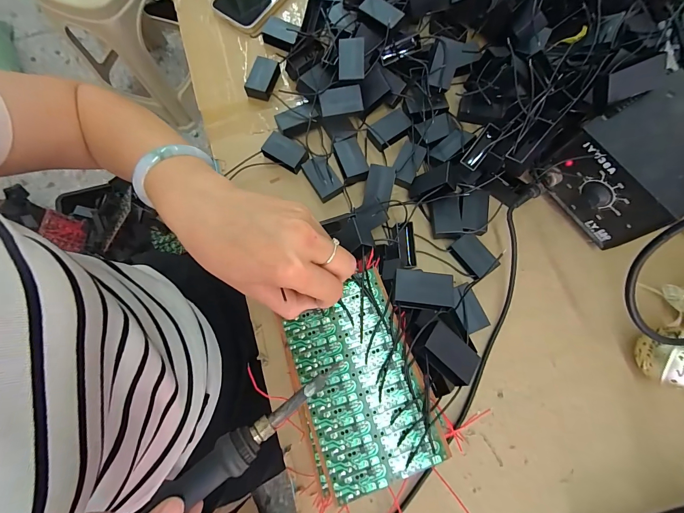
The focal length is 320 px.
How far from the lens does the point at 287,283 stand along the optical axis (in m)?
0.206

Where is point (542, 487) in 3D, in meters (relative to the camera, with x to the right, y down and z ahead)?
(0.189, 0.218, 0.306)

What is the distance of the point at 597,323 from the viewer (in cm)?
34.2

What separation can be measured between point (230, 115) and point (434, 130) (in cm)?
24.9

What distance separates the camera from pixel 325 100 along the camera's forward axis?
0.363 meters

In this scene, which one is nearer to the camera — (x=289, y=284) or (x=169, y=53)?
(x=289, y=284)

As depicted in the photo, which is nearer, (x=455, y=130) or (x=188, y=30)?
(x=455, y=130)

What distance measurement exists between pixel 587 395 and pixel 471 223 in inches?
8.20

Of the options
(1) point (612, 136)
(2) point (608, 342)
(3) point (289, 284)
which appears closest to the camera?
(3) point (289, 284)

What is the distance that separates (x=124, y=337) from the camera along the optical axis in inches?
10.82

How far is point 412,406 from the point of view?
257 millimetres

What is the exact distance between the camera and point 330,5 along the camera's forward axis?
0.418 meters

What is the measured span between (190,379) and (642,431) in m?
0.461

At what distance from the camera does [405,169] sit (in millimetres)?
368

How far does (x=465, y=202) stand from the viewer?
13.78 inches

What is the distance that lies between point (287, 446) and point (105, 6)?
1179 millimetres

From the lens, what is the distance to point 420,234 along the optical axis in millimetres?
366

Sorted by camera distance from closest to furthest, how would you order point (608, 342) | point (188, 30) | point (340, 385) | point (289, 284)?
point (289, 284) → point (340, 385) → point (608, 342) → point (188, 30)

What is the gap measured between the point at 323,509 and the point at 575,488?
0.237 m

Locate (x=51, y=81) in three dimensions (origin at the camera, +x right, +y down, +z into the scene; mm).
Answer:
(-241, -145, 268)

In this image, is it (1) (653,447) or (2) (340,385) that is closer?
(2) (340,385)

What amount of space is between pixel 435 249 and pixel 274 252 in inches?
8.58

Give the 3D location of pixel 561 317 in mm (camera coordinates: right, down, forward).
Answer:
(234, 65, 346)
